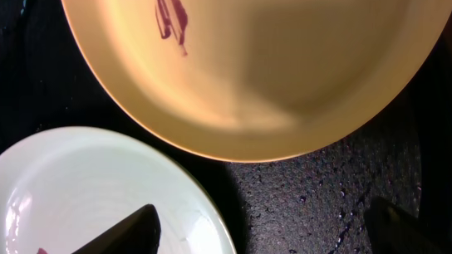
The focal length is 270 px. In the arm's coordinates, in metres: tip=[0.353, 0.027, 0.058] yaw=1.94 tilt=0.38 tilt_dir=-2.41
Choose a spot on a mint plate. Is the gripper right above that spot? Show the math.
Mint plate: pixel (84, 200)
Spot straight below the gripper: (271, 176)
Offset right in the picture ≈ -0.122 m
Offset up in the picture ≈ -0.022 m
Picture right, in the arm's axes = (cos(yaw), sin(yaw)) = (cos(1.94), sin(1.94)) = (-0.361, 0.933)
Picture up, in the arm's axes = (-sin(yaw), cos(yaw)) = (-0.933, -0.361)
Move = offset right × picture right + offset up × picture up = -0.122 × (-0.361, 0.933) + (-0.022) × (-0.933, -0.361) = (0.065, -0.106) m
Target = tip + move = (0.353, 0.027) + (0.065, -0.106) = (0.418, -0.079) m
Length of the move = √(0.065² + (-0.106)²) = 0.124 m
Lined up (within 0.02 m)? 0.124 ≥ 0.02, so no
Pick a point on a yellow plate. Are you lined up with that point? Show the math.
Yellow plate: pixel (258, 51)
Spot straight below the gripper: (271, 176)
Offset right in the picture ≈ -0.006 m
Offset up in the picture ≈ 0.070 m
Picture right, in the arm's axes = (cos(yaw), sin(yaw)) = (cos(1.94), sin(1.94)) = (-0.361, 0.933)
Picture up, in the arm's axes = (-sin(yaw), cos(yaw)) = (-0.933, -0.361)
Move = offset right × picture right + offset up × picture up = -0.006 × (-0.361, 0.933) + 0.070 × (-0.933, -0.361) = (-0.063, -0.031) m
Target = tip + move = (0.353, 0.027) + (-0.063, -0.031) = (0.290, -0.004) m
Length of the move = √((-0.063)² + (-0.031)²) = 0.070 m
Lined up (within 0.02 m)? 0.070 ≥ 0.02, so no
